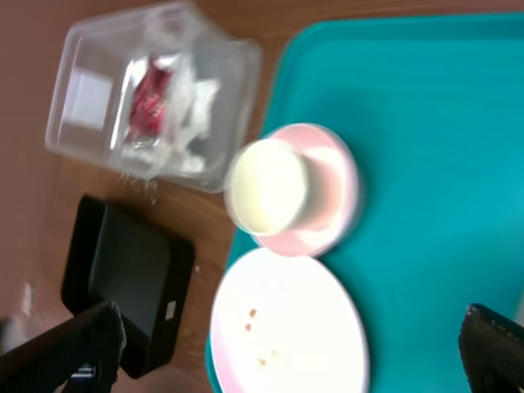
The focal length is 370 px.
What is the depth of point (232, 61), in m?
0.436
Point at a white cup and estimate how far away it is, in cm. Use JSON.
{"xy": [274, 184], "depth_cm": 28.6}
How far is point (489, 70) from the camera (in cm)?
27.9
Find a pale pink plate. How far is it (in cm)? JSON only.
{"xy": [311, 139], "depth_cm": 31.6}
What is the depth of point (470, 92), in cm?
28.6
